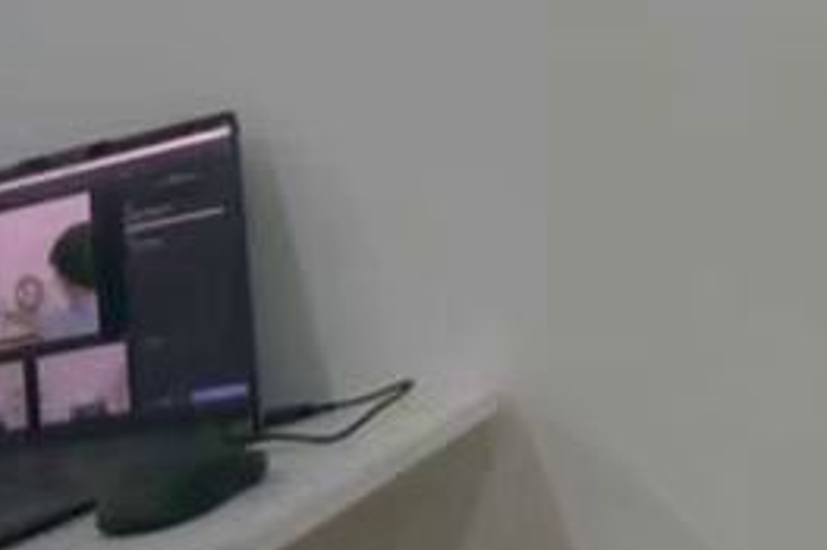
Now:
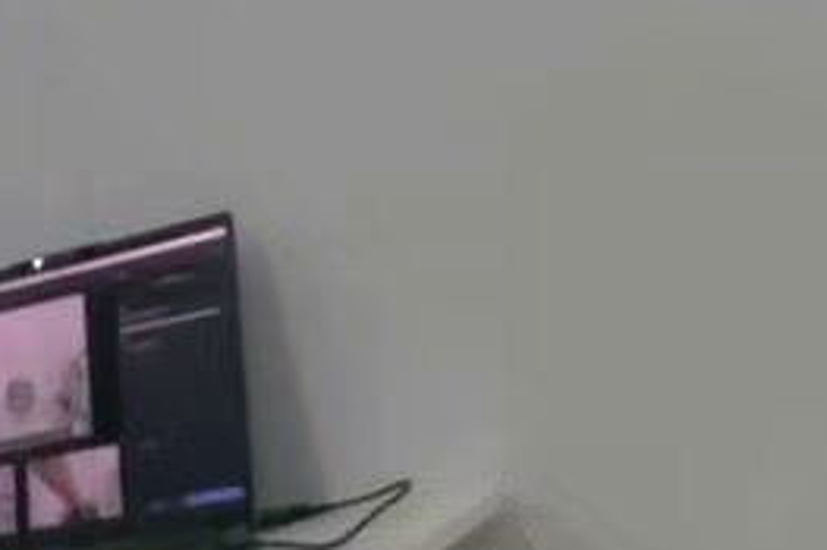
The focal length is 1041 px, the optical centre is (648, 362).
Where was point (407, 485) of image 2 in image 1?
[408, 384]
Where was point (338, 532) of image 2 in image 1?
[341, 426]
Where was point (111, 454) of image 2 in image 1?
[118, 351]
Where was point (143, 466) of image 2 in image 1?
[149, 363]
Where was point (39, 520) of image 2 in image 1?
[49, 414]
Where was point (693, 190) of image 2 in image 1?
[696, 92]
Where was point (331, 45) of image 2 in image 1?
out of view
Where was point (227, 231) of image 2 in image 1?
[231, 130]
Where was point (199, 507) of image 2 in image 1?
[205, 403]
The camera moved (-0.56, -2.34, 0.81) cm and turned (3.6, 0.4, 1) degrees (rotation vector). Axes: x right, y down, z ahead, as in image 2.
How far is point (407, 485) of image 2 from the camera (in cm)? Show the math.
Match in image 1: (408, 384)
Lens distortion: small
Corrected for the turn = (408, 384) rotated by (-3.6, -0.4, -1) degrees = (400, 454)
Parallax in y = 454 − 485 = -31 px
Pixels from centre = 454 − 362 = 92 px
Depth = (focal length × move down − pixels from centre × move ahead) ÷ parallax = (1041 × (-2.34) − 92 × 0.81) ÷ (-31) = (-2435.94 − 74.52) ÷ (-31) = -2510.46 ÷ (-31) = 81.0 cm
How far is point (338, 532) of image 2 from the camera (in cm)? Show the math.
Match in image 1: (341, 426)
Lens distortion: small
Corrected for the turn = (341, 426) rotated by (-3.6, -0.4, -1) degrees = (333, 498)
Parallax in y = 498 − 532 = -34 px
Pixels from centre = 498 − 362 = 136 px
Depth = (focal length × move down − pixels from centre × move ahead) ÷ parallax = (1041 × (-2.34) − 136 × 0.81) ÷ (-34) = (-2435.94 − 110.16) ÷ (-34) = -2546.1 ÷ (-34) = 74.9 cm
